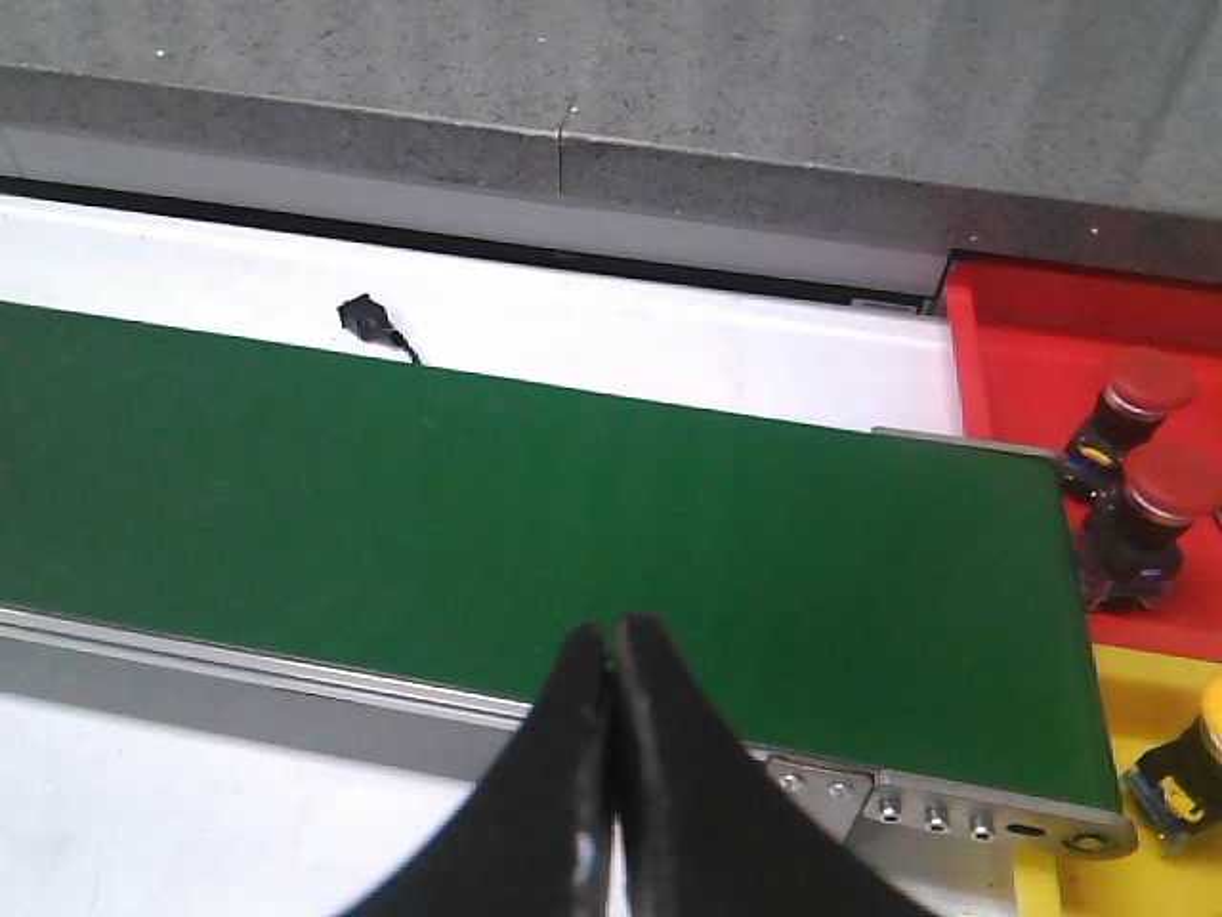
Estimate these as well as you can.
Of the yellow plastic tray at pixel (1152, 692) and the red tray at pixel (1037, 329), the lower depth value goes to the yellow plastic tray.
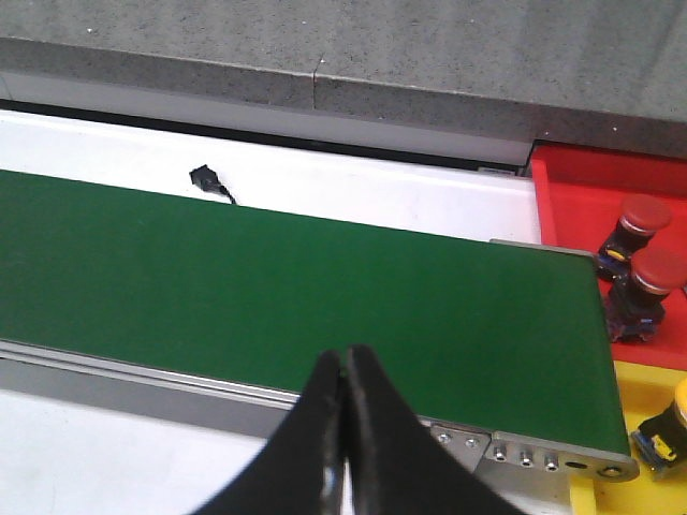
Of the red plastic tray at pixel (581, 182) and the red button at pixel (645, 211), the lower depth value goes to the red button.
